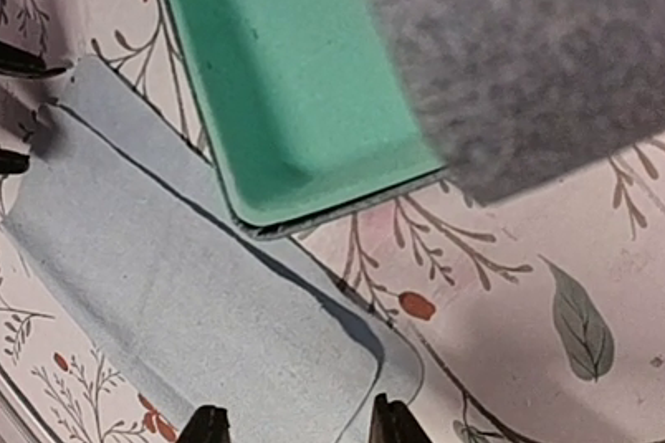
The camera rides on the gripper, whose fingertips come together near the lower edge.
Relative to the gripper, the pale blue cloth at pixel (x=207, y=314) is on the left.
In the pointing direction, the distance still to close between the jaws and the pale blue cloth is 5 cm.
